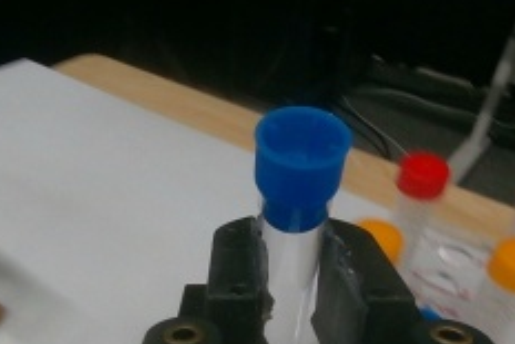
Rotate this picture by 180°. Which side is the blue-capped tube at pixel column 303, row 136 on relative to the red cap at pixel column 422, row 167, left or right? -> right
Scanning the image like a line of English text, which would you come to first, the red cap at pixel column 422, row 167 or the blue-capped tube at pixel column 303, row 136? -> the blue-capped tube
Adding atmospheric haze in post, where far objects fade toward gray, which of the red cap at pixel column 422, row 167 or the blue-capped tube at pixel column 303, row 136 would fade more toward gray? -> the red cap
